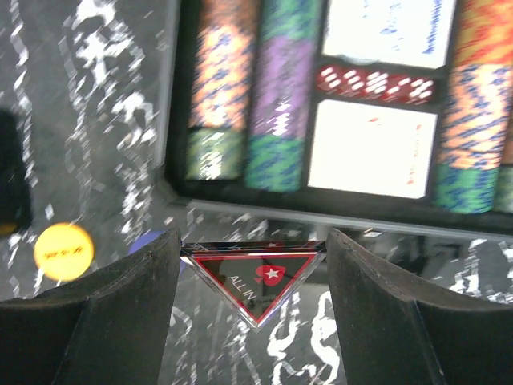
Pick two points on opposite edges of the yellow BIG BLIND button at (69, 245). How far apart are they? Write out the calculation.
Physical span ≈ 5.0 cm
Edge pixels: (44, 271), (84, 231)
Span in the image = √((84 - 44)² + (271 - 231)²) = 57 px
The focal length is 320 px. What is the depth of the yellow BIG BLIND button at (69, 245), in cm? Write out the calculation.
Distance from the camera = focal length × physical span / span in the image = 320 × 5.0 / 57 = 28.1 cm
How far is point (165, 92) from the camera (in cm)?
21.3
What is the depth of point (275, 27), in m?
0.218
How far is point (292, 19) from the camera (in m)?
0.215
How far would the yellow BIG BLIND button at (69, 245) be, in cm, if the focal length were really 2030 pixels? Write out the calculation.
Distance from the camera = focal length × physical span / span in the image = 2030 × 5.0 / 57 = 178.1 cm
